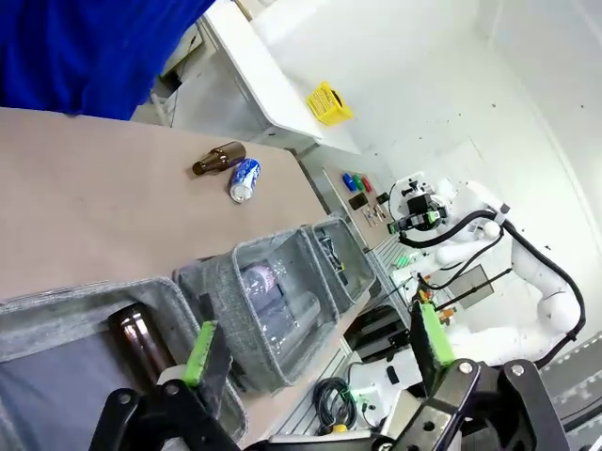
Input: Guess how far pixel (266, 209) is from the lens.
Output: around 85.2 cm
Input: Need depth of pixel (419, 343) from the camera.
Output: around 12.5 cm
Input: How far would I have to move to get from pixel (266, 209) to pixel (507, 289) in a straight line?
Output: around 300.8 cm
